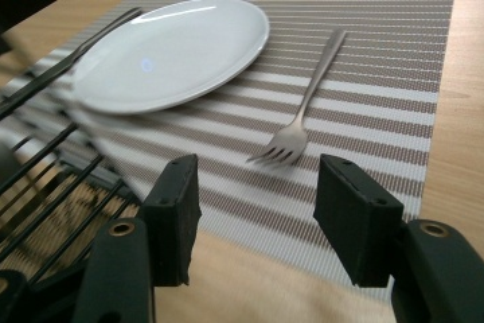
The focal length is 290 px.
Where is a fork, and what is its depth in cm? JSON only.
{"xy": [283, 151], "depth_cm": 19.5}
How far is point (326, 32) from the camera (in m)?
0.277
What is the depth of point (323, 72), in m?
0.239
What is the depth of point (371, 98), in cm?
20.9
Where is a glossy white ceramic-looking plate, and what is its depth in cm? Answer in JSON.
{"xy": [179, 50], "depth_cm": 30.9}
